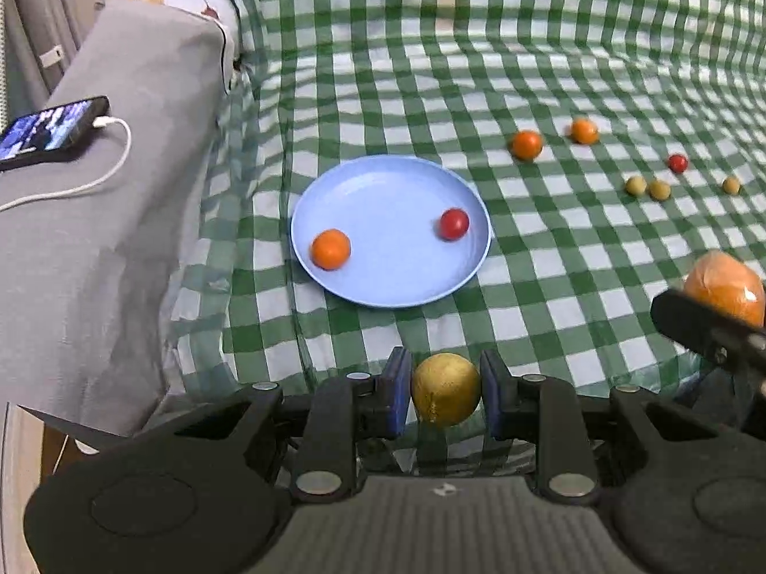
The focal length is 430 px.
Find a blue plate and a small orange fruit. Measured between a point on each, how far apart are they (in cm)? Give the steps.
Blue plate: at (395, 283), depth ≈ 39.5 cm
Small orange fruit: at (330, 249), depth ≈ 38.3 cm
Difference in the image plane ≈ 6.7 cm
Depth difference = 39.5 - 38.3 = 1.2 cm
Total distance = sqrt(difference in the image plane^2 + depth difference^2) = sqrt(6.7^2 + 1.2^2) = 6.8 cm
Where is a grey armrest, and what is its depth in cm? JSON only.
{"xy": [101, 215], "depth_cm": 25.3}
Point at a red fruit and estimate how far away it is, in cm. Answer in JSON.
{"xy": [453, 223], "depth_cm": 42.5}
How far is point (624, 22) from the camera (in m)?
0.720
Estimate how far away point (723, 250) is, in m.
0.470
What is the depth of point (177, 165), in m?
0.374
